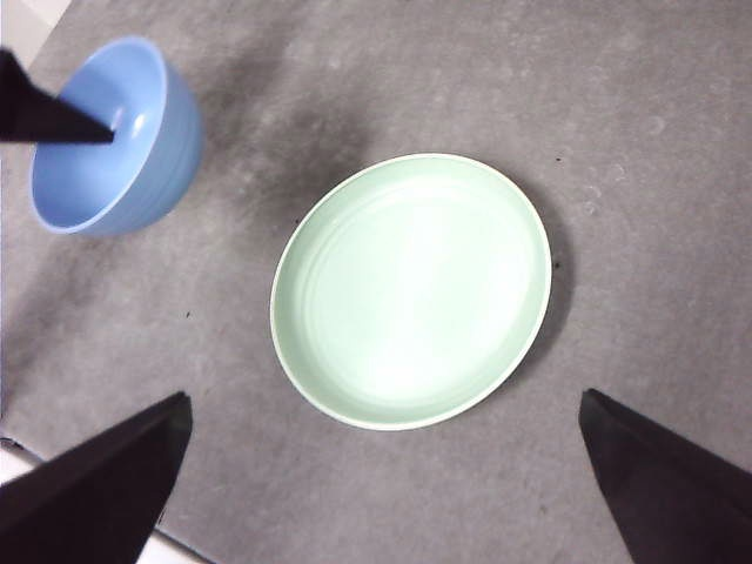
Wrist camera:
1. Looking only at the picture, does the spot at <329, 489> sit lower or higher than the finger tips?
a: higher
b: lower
b
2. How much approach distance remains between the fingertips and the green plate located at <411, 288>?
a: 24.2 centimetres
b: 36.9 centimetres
a
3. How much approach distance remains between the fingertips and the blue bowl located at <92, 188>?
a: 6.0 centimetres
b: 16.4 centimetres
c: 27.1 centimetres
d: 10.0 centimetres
c
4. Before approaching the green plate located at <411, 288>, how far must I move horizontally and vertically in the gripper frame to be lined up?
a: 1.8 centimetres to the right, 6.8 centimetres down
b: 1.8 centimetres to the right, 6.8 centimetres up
a
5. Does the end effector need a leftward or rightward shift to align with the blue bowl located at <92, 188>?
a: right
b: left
b
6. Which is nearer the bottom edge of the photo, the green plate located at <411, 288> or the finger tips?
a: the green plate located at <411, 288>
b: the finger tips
b
